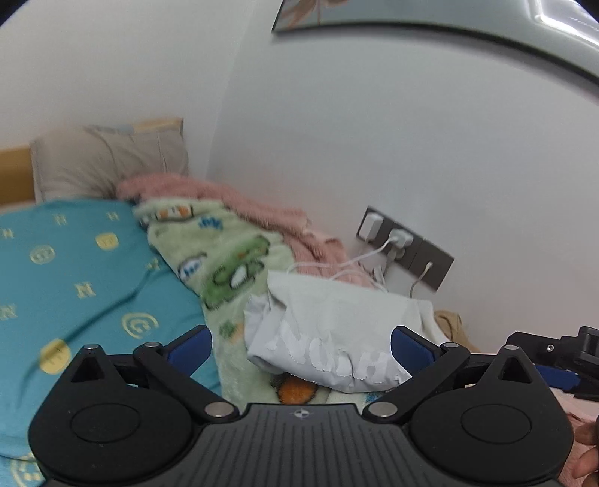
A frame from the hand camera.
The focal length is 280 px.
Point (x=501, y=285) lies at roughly 18.7 in from the camera.
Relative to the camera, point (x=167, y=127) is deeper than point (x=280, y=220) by 14.7 in.
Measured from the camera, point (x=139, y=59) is 32.1 in away.
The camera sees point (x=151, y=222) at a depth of 28.8 in.
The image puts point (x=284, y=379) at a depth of 13.5 in.
